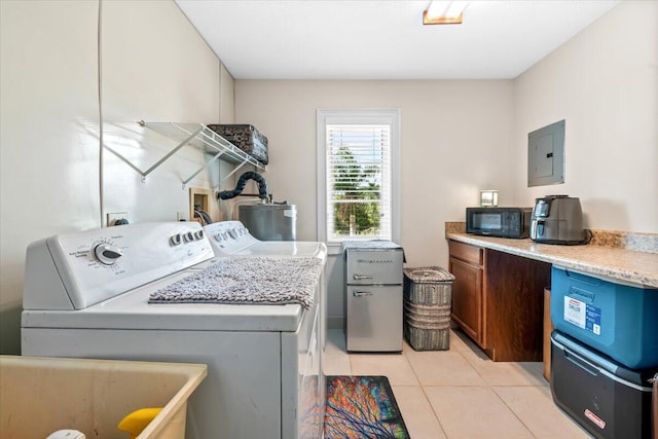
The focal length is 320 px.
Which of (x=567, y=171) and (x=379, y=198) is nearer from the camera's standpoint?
(x=567, y=171)

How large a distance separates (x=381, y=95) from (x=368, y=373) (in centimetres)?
237

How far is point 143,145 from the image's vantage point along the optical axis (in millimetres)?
1464

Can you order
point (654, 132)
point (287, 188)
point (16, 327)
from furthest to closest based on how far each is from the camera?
1. point (287, 188)
2. point (654, 132)
3. point (16, 327)

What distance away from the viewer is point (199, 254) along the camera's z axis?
4.37ft

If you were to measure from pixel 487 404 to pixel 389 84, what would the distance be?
2.61 meters

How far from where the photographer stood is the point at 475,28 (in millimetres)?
2123

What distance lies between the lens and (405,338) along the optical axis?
8.95ft

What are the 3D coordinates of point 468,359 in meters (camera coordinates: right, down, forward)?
(1.05, 1.05, 2.37)

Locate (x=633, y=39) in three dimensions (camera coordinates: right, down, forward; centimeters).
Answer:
(175, -104, 181)

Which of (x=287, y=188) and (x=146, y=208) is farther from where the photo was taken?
(x=287, y=188)

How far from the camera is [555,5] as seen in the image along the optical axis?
6.25 ft

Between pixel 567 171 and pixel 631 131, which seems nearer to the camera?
pixel 631 131

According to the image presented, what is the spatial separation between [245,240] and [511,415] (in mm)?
1805

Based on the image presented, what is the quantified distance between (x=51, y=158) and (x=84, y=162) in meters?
0.13

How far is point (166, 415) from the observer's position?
1.73 feet

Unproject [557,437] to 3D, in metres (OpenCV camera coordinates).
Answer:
(1.15, 1.09, 1.58)

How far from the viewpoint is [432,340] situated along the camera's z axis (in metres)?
2.50

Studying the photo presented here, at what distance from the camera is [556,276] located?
1737 millimetres

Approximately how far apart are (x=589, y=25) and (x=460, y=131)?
3.63ft

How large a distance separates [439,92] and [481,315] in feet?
6.58

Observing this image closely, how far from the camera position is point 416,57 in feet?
8.23

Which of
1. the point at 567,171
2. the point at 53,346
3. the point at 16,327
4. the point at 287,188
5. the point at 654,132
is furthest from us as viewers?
the point at 287,188
